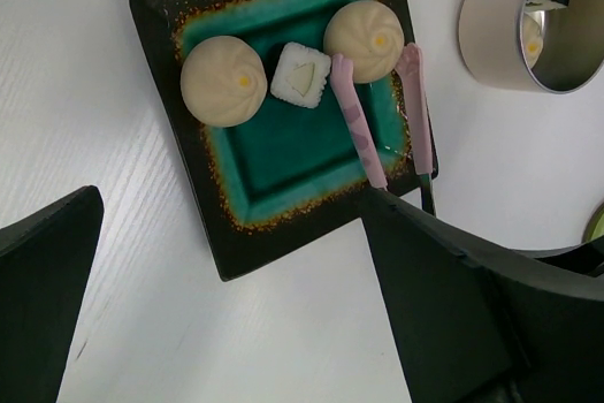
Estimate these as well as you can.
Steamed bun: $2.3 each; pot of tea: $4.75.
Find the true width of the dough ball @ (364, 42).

0.055 m

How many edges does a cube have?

A cube has 12 edges.

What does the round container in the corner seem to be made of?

It seems to be made of metal.

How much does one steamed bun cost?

$2.3 each

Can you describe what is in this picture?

A robot gripper is over a white surface with a dark-rimmed green square plate holding two pale buns, a small white block and two pink-handled utensils, with a round container nearby.

